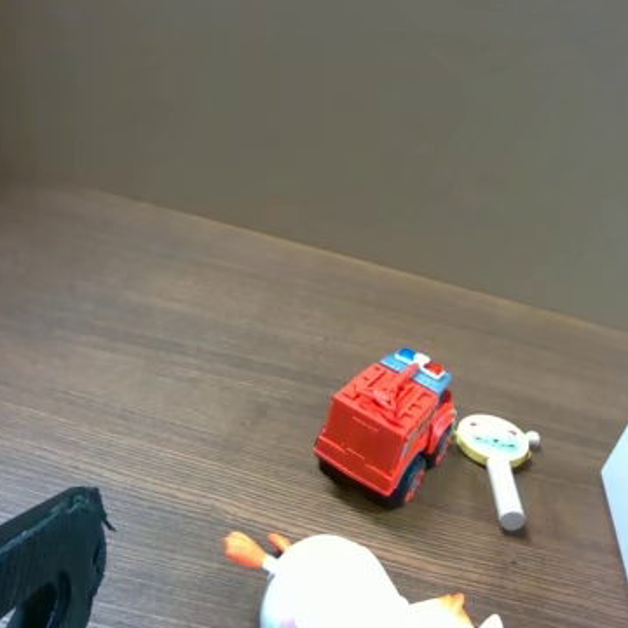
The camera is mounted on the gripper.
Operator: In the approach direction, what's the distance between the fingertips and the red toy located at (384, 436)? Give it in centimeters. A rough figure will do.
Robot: about 17 centimetres
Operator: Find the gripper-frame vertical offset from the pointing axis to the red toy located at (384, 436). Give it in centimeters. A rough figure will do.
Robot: down 12 centimetres
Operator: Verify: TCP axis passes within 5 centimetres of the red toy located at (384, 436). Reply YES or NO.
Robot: NO
